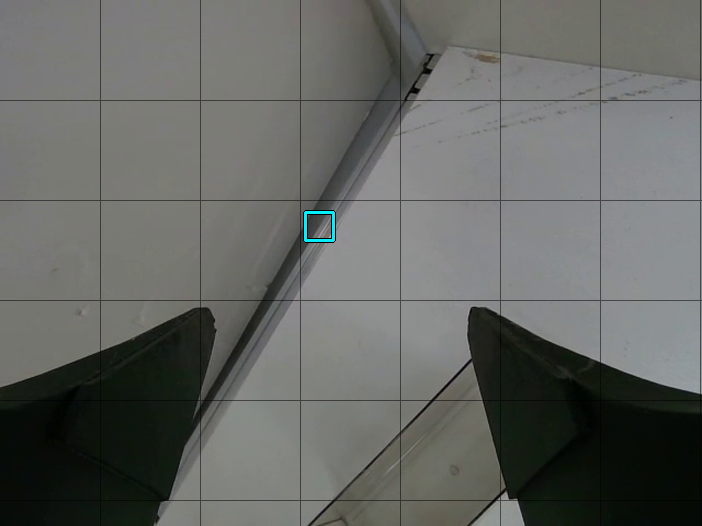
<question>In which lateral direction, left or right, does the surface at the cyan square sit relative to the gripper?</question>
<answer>Left.</answer>
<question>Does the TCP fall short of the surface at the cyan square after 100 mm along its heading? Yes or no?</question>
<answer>Yes.</answer>
